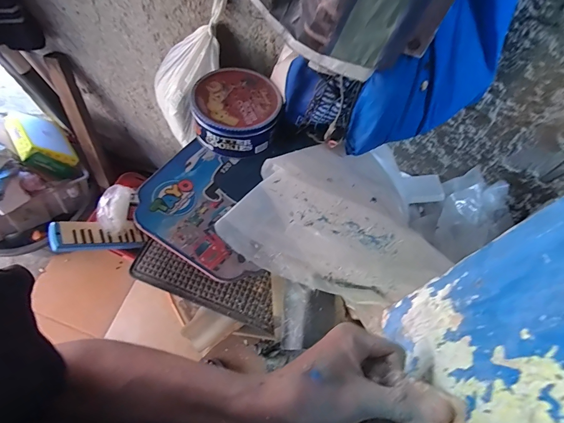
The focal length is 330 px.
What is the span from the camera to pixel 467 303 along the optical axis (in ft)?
0.719

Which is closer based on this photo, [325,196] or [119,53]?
[325,196]

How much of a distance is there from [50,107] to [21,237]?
1.780 ft

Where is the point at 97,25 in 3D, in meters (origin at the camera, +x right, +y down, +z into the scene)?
(-0.510, -0.514, 0.922)

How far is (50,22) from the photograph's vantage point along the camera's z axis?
1.008 metres

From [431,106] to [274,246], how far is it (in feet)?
1.310

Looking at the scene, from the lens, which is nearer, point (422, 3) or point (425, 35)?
point (422, 3)

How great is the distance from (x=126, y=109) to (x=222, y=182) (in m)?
0.770

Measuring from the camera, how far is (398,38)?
1.452ft

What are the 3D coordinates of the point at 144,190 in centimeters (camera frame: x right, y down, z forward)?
(-27.6, -4.2, 66.8)

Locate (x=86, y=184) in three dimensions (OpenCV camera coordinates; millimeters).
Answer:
(-811, -112, 1389)

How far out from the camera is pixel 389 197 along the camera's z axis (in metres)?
0.627

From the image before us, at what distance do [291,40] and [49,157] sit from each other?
1.228 m

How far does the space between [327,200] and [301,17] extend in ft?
0.867

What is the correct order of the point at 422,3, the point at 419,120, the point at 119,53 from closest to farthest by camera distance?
the point at 422,3
the point at 419,120
the point at 119,53

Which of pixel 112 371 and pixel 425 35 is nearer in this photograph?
pixel 112 371

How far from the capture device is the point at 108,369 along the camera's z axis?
0.921 feet

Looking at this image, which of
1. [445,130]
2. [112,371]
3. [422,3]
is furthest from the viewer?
[445,130]

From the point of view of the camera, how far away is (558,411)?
0.128 metres

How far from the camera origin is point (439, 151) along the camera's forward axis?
2.910 feet

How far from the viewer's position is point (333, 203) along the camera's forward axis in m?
0.522

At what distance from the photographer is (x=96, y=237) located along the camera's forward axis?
1.121m

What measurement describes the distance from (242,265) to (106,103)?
40.12 inches
